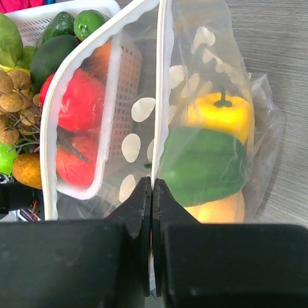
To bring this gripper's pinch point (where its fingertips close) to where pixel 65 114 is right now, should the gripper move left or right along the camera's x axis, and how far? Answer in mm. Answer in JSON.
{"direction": "left", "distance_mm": 104}

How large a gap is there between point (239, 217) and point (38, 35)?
1.499ft

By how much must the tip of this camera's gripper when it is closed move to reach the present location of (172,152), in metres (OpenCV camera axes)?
(0.017, -0.019, 0.082)

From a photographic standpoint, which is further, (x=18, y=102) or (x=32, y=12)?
(x=32, y=12)

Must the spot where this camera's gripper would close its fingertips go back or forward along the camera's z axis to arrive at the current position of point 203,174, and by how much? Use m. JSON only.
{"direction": "forward", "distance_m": 0.086}

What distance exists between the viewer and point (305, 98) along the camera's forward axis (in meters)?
0.286

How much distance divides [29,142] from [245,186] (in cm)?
29.1

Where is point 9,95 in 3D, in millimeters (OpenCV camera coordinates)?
(-164, -66, 284)

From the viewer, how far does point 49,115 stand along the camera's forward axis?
16.6 centimetres

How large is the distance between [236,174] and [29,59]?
39.6 centimetres

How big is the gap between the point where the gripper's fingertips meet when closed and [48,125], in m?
0.081

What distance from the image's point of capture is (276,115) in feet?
0.993

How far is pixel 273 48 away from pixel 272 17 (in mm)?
38

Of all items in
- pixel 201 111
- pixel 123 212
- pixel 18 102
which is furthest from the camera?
pixel 18 102

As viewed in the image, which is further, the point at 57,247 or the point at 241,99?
the point at 241,99

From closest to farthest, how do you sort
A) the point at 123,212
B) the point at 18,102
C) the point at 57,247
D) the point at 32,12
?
the point at 57,247, the point at 123,212, the point at 18,102, the point at 32,12

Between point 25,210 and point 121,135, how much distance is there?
0.406m

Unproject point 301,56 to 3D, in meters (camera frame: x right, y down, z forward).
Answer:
(0.173, -0.114, 0.287)

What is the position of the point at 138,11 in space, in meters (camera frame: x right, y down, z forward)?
(-0.009, -0.084, 0.147)

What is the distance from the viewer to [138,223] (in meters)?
0.080

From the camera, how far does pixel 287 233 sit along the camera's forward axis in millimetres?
34

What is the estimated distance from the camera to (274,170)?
306 millimetres

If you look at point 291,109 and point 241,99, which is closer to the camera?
point 241,99

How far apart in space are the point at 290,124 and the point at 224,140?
0.106 meters

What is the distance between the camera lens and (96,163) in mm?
323

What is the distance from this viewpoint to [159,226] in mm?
78

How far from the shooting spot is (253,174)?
31.3cm
